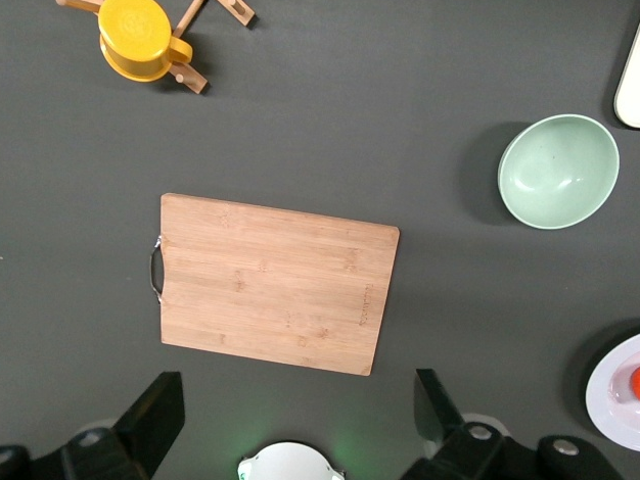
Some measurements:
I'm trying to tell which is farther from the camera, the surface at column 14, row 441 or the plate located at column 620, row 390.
the surface at column 14, row 441
